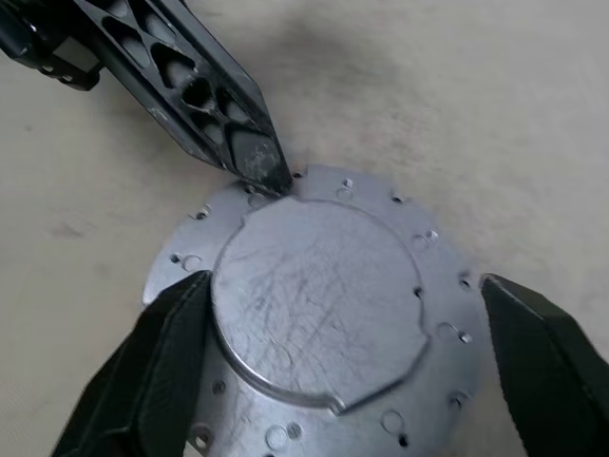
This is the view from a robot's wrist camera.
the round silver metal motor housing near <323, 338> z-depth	10 centimeters.
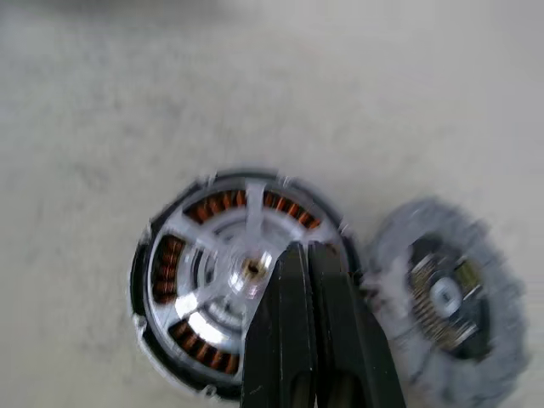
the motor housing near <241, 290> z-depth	11 centimeters.
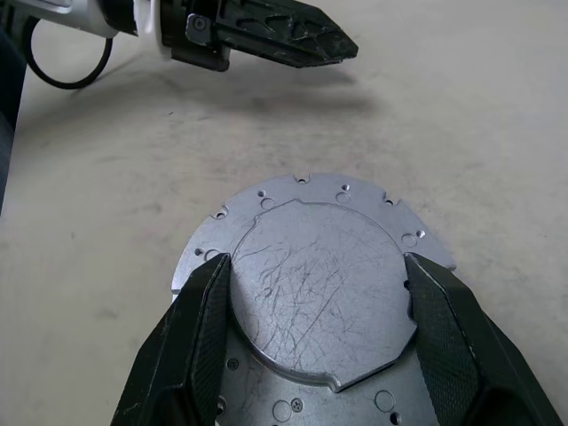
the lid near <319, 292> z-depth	10 centimeters.
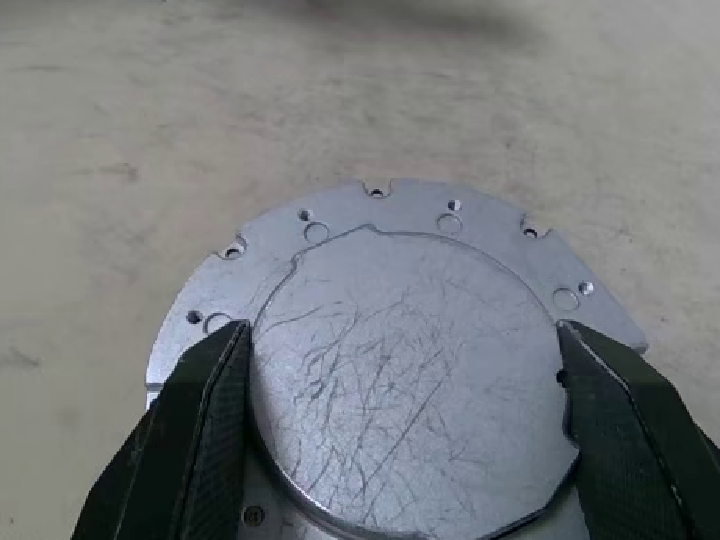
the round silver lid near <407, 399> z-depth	10 centimeters.
